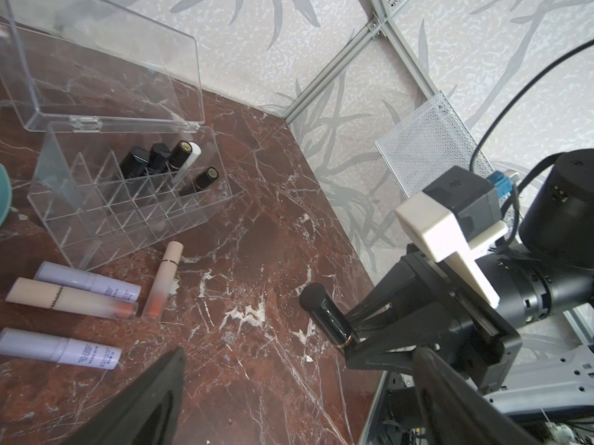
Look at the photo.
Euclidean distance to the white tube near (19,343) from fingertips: 23 cm.
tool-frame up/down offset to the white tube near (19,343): Down: 7 cm.
